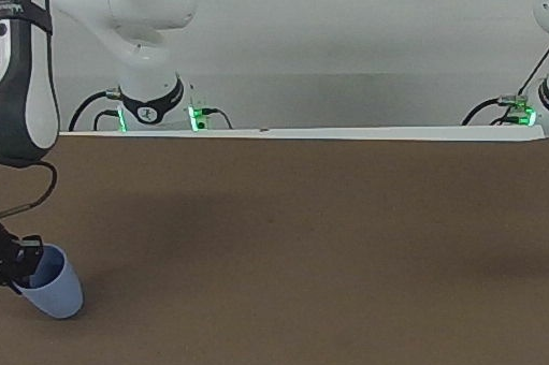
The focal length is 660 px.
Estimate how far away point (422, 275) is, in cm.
106.4
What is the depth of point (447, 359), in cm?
97.7
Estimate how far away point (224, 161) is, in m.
1.20
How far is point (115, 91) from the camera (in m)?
1.29
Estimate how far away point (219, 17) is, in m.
1.73
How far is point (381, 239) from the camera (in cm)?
110.4
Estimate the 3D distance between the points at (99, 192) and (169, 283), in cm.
24.3
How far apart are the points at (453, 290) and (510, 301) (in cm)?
9.0
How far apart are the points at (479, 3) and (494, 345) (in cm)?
108.4
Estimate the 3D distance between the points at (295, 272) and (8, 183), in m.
0.55
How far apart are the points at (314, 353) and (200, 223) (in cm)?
31.6
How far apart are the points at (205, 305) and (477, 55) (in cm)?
120.5
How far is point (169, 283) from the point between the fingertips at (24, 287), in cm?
20.5
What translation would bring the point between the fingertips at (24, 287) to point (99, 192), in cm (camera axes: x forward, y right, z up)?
19.8, 3.3, 15.9
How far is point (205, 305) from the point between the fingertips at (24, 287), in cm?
25.8
